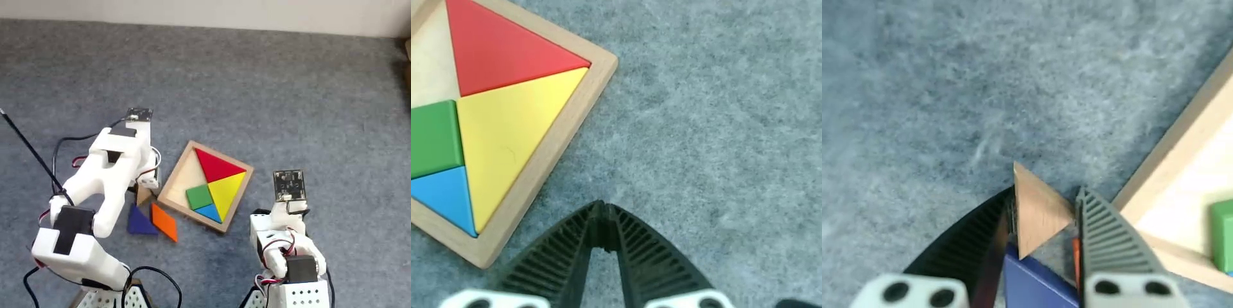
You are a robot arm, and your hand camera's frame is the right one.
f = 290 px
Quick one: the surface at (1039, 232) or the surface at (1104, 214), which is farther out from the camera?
the surface at (1039, 232)

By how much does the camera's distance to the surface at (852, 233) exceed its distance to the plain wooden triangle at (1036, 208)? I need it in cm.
about 2.7 cm

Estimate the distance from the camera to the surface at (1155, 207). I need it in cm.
about 13.0 cm

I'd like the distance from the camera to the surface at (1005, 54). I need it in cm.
about 10.6 cm

